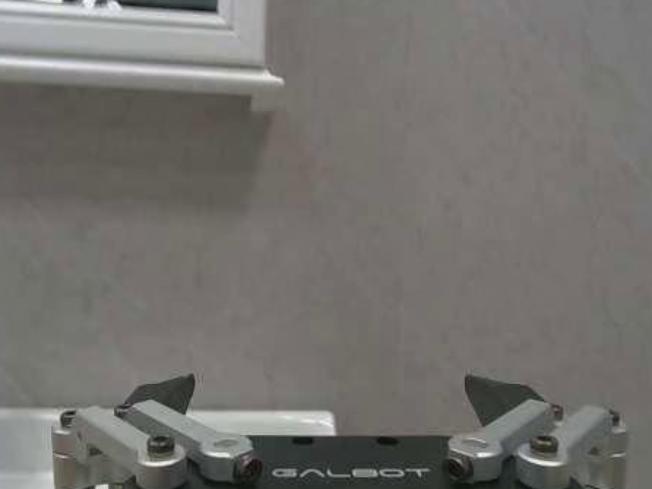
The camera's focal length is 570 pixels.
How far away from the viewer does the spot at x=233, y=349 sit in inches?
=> 27.3 inches.
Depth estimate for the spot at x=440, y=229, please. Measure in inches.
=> 28.8 inches.
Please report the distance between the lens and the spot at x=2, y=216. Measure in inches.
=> 25.4 inches.
